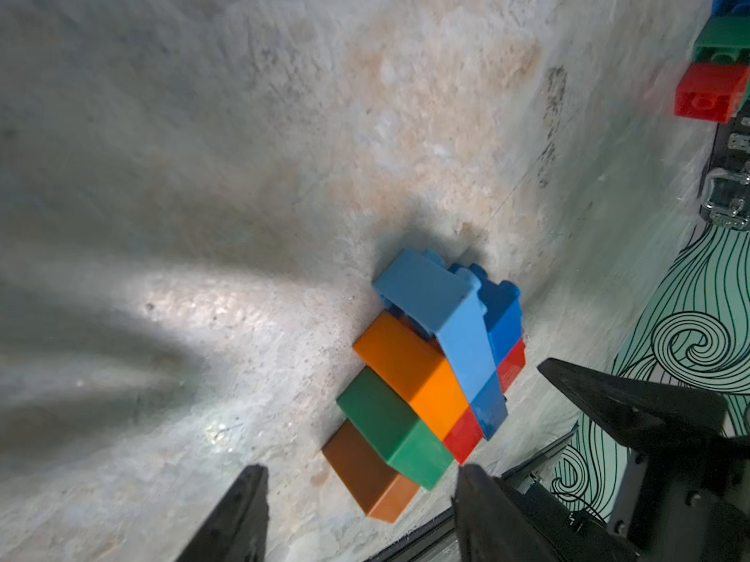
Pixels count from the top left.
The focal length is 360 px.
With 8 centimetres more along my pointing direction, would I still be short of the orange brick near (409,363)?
No.
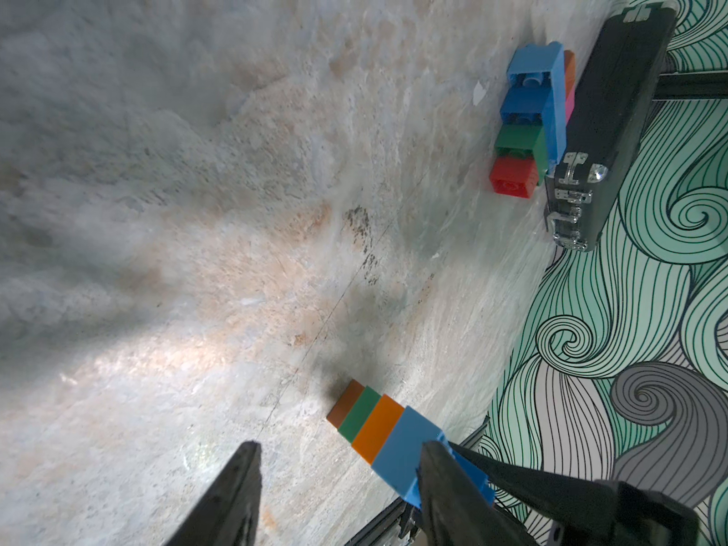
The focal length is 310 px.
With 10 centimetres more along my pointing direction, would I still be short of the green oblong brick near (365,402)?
No.
